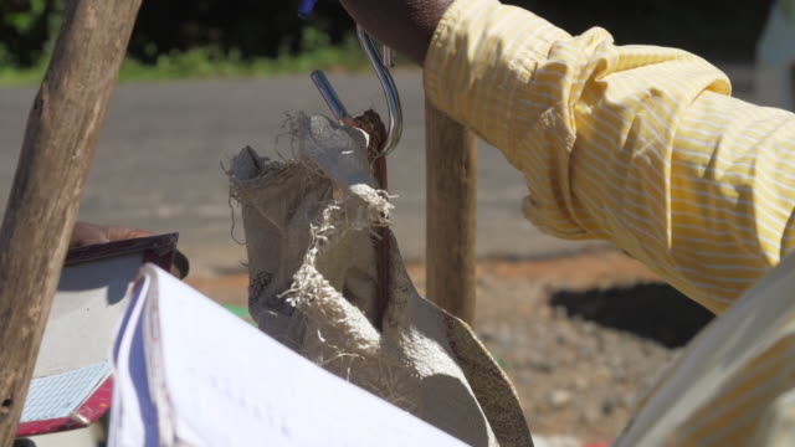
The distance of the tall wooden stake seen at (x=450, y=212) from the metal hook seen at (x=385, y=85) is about 0.39 meters.
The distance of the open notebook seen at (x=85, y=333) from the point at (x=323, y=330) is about 0.26 meters.
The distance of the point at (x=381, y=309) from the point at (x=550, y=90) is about 0.30 meters.
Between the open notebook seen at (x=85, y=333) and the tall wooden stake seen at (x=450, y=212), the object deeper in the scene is the tall wooden stake.
